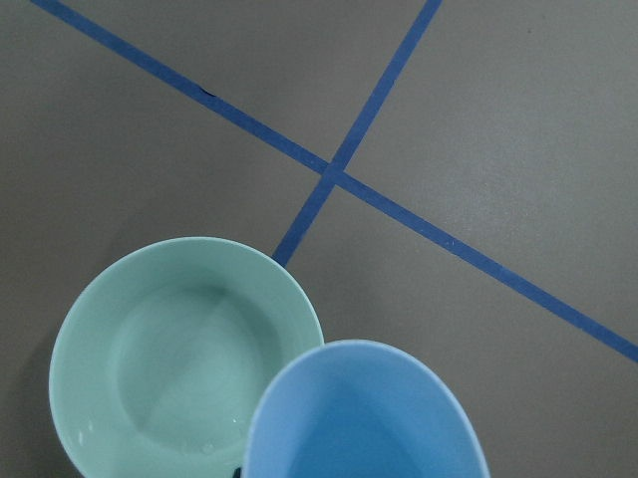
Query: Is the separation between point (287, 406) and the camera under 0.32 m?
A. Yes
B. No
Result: A
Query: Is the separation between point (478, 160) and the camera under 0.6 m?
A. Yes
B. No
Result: A
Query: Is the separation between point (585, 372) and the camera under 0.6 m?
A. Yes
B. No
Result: A
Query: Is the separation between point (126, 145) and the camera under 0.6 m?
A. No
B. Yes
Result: B
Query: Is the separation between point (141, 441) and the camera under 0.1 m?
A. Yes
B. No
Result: B
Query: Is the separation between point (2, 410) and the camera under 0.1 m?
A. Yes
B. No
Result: B
